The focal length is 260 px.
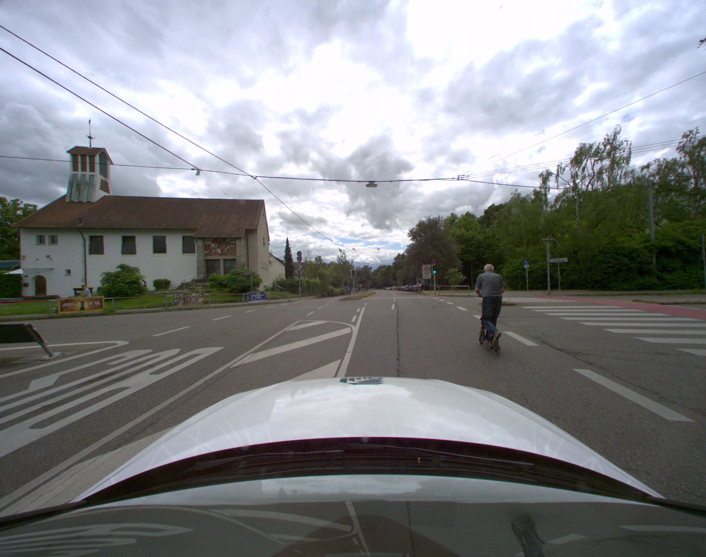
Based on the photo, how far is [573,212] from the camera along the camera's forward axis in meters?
23.9

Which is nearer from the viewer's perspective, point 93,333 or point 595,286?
point 93,333

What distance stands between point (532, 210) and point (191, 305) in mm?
30044

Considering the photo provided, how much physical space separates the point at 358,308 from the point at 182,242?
30.0 meters

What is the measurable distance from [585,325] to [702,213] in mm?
35113

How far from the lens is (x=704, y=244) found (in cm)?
2062

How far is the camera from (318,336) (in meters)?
7.32

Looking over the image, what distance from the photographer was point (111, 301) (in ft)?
63.3

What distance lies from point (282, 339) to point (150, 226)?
1367 inches

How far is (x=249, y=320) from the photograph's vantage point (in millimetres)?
10591

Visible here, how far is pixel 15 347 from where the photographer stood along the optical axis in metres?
7.15

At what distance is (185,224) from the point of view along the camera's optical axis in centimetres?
3283

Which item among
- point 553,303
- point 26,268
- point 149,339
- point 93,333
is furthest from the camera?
point 26,268

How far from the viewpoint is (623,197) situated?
22590 mm

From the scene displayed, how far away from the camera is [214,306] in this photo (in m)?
19.1

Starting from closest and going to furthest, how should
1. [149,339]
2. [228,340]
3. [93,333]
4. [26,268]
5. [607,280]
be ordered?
[228,340] < [149,339] < [93,333] < [607,280] < [26,268]

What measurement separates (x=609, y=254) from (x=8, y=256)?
293 ft

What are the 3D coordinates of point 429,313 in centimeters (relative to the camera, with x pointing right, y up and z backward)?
(302, -152, -1112)

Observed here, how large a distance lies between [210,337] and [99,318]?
11051 mm

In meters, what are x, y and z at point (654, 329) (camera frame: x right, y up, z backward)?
(8.17, -1.44, -7.28)

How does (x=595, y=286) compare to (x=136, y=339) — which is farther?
(x=595, y=286)

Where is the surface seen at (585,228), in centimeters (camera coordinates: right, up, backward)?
(1945, 406, -2258)

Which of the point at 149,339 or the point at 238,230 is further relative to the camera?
the point at 238,230
